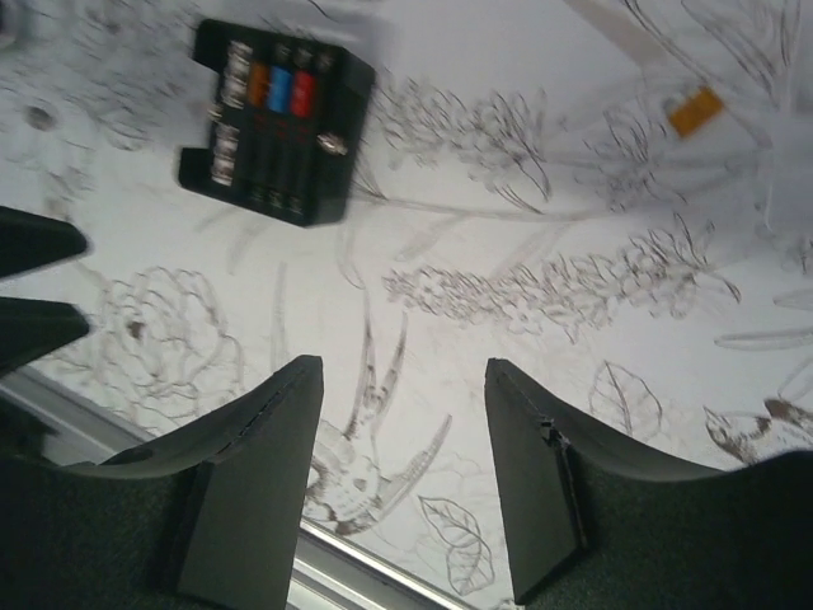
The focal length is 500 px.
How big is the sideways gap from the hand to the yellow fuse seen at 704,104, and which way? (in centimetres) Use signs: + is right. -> 13.2
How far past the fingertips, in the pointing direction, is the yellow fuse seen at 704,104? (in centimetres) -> 12.2
